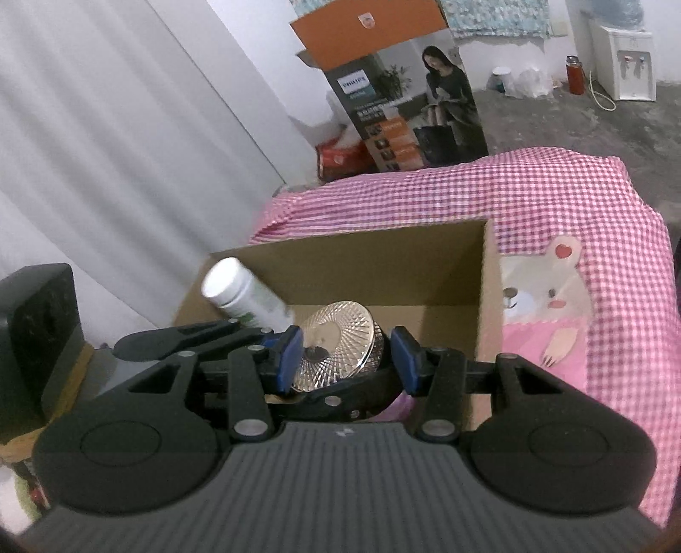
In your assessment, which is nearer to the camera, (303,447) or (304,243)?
(303,447)

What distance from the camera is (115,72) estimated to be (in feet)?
2.60

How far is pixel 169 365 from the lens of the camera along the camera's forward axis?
7.7 centimetres

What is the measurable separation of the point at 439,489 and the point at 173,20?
1.56m

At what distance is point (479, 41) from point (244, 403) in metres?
1.60

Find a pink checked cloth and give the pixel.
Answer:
(553, 196)

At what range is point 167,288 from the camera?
109.5 cm

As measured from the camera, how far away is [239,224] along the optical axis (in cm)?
135.6

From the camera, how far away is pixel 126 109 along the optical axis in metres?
0.87

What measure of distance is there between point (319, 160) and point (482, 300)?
1.30 meters

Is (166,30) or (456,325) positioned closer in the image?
(456,325)

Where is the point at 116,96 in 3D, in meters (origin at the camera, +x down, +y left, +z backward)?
(-0.624, 0.853, -0.827)

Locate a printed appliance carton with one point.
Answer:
(409, 115)

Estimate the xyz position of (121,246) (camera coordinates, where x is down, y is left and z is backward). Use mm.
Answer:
(-60, 800, -925)

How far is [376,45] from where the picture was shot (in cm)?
77.1

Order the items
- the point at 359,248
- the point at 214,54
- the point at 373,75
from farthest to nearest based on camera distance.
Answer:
the point at 214,54 → the point at 373,75 → the point at 359,248

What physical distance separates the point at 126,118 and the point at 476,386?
1305mm

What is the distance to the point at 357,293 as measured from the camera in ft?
1.05

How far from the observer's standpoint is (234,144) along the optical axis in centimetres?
131.0
